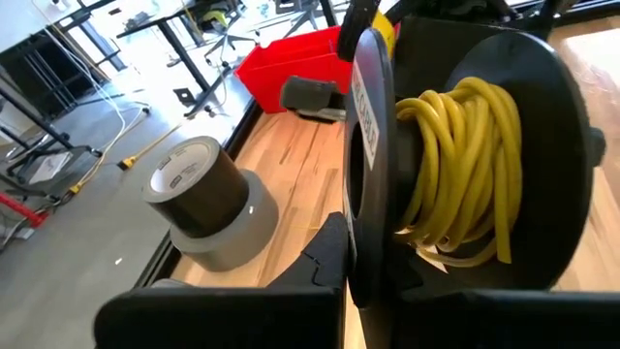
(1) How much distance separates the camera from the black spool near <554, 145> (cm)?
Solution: 7.9
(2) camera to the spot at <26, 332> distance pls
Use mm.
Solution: 1644
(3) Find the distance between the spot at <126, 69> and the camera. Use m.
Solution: 3.844
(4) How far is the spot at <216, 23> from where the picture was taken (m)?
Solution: 3.346
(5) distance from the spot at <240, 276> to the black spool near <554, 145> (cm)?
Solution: 36.4
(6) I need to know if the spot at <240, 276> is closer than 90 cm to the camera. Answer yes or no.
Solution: Yes.
